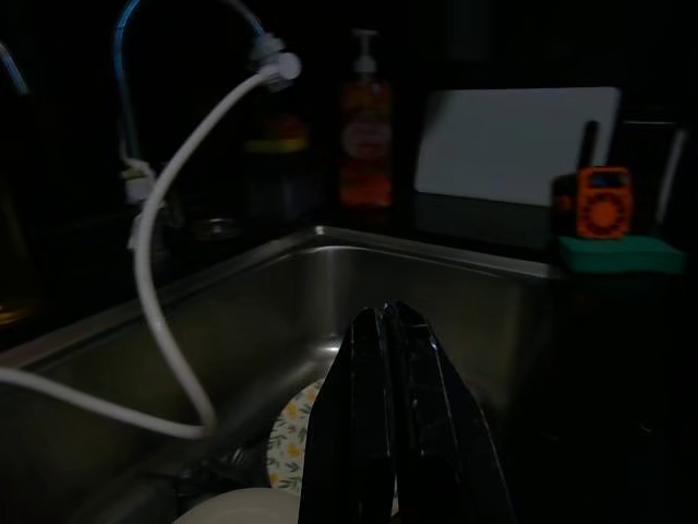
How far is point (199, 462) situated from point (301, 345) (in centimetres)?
21.3

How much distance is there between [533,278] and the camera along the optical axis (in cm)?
54.4

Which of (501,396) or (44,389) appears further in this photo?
(501,396)

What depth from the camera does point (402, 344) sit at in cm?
8.2

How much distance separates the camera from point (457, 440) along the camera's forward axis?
0.219 feet

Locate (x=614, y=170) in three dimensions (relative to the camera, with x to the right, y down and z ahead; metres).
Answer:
(0.305, -0.103, 0.512)

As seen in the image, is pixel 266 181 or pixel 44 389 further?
pixel 266 181

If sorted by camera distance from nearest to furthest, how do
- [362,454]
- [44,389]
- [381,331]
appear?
[362,454] → [381,331] → [44,389]

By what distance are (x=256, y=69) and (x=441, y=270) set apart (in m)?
0.343

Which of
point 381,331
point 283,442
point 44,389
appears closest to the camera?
point 381,331

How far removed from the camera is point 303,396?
1.879 ft

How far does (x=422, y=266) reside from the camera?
62.0 cm

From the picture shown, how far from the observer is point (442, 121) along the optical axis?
83.4 centimetres

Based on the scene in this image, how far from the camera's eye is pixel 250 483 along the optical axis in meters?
0.498

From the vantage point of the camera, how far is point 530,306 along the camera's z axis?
537 millimetres

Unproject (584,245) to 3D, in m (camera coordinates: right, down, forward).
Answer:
(0.264, -0.016, 0.503)

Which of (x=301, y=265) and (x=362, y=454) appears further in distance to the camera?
(x=301, y=265)

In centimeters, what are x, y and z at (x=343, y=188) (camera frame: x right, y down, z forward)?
(-1.7, -12.0, 74.3)

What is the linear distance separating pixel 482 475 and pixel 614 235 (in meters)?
0.541

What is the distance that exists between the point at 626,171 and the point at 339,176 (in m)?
0.415

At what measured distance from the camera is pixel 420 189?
0.865m

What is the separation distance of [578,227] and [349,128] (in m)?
0.372

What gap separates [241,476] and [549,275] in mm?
435
